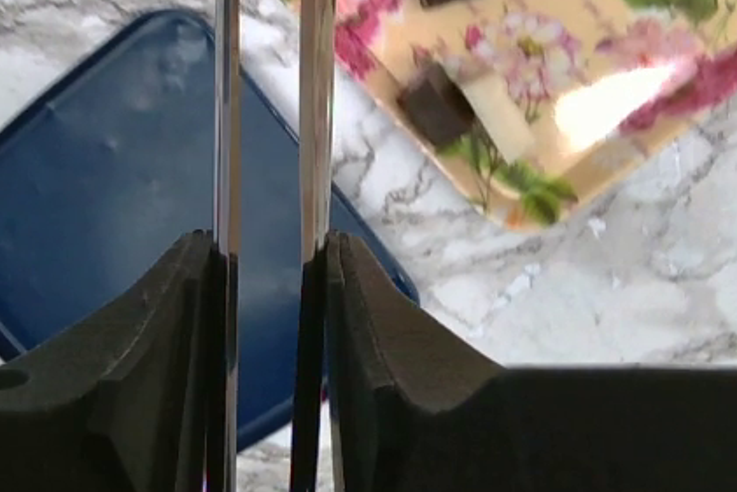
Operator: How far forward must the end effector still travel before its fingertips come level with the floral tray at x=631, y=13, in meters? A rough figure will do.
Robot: 0.13 m.
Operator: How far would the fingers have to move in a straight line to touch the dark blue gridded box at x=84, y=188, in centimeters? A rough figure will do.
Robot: 19 cm.
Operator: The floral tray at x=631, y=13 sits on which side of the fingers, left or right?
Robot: Right.
